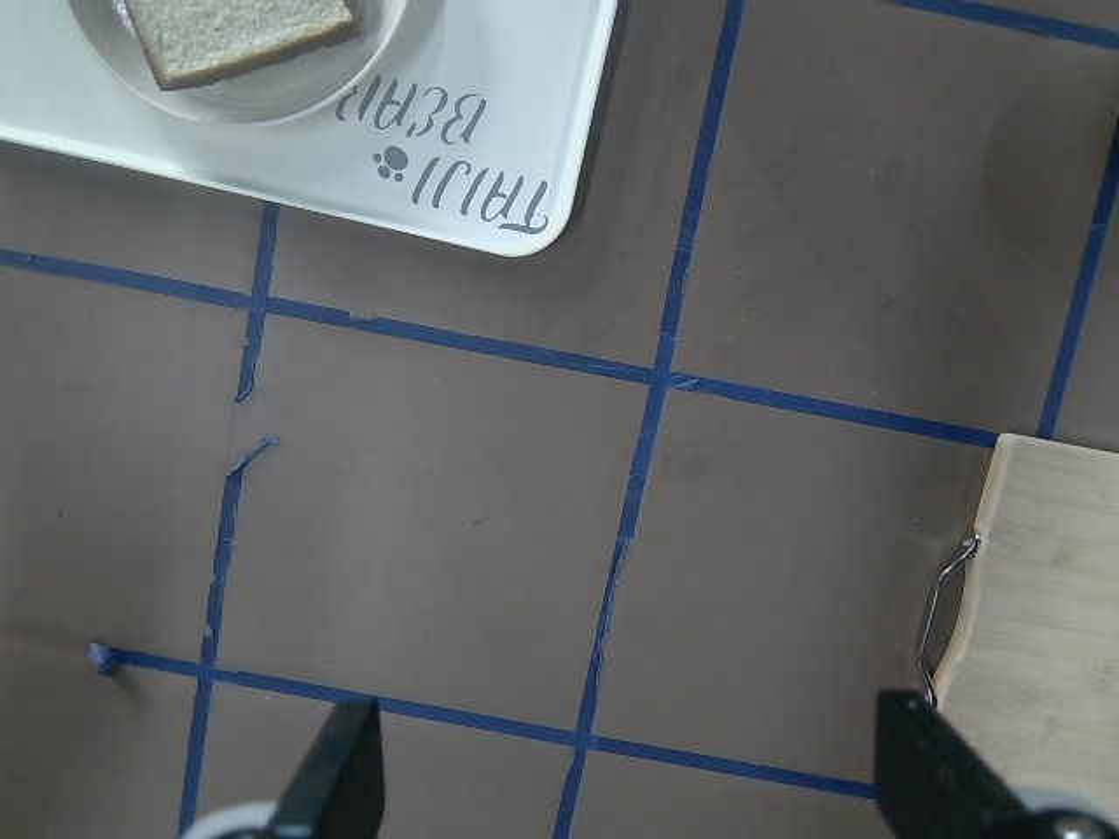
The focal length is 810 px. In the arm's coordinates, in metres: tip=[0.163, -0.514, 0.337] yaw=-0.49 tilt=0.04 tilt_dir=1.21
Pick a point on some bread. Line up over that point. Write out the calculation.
Bread: at (200, 42)
Spot straight below the gripper: (587, 472)
Gap right in the image: about -0.205 m
Gap up in the image: about 0.243 m
Image right, in the arm's axes = (cos(yaw), sin(yaw)) = (cos(-0.49), sin(-0.49)) = (0.882, -0.471)
Image up, in the arm's axes = (-sin(yaw), cos(yaw)) = (0.471, 0.882)
Move = gap right * image right + gap up * image up = -0.205 * (0.882, -0.471) + 0.243 * (0.471, 0.882) = (-0.066, 0.311) m
Target = tip + move = (0.163, -0.514) + (-0.066, 0.311) = (0.097, -0.203) m
Distance to move = sqrt((-0.066)^2 + 0.311^2) = 0.318 m
Lined up before moving (within 0.02 m)? 0.318 >= 0.02, so no
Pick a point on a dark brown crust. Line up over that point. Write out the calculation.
Dark brown crust: at (196, 79)
Spot straight below the gripper: (587, 472)
Gap right in the image: about -0.209 m
Gap up in the image: about 0.225 m
Image right, in the arm's axes = (cos(yaw), sin(yaw)) = (cos(-0.49), sin(-0.49)) = (0.882, -0.471)
Image up, in the arm's axes = (-sin(yaw), cos(yaw)) = (0.471, 0.882)
Move = gap right * image right + gap up * image up = -0.209 * (0.882, -0.471) + 0.225 * (0.471, 0.882) = (-0.078, 0.297) m
Target = tip + move = (0.163, -0.514) + (-0.078, 0.297) = (0.085, -0.217) m
Distance to move = sqrt((-0.078)^2 + 0.297^2) = 0.307 m
Lined up before moving (within 0.02 m)? 0.307 >= 0.02, so no
